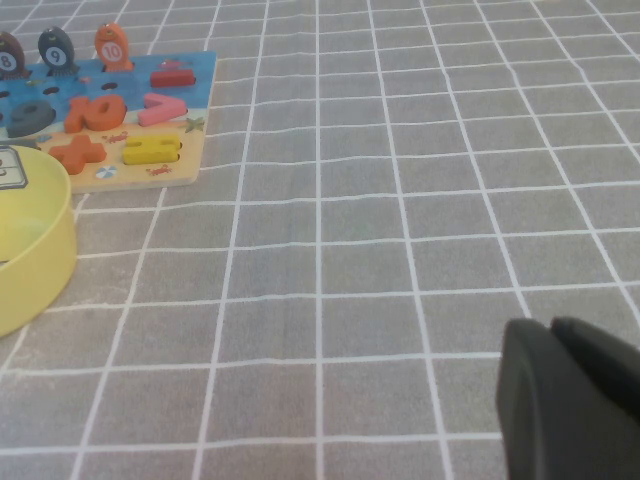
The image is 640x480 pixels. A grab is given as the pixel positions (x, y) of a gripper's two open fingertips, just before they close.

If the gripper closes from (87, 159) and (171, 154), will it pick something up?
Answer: No

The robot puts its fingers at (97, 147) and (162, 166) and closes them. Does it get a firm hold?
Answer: No

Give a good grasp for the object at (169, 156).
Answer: [[133, 183], [170, 131]]

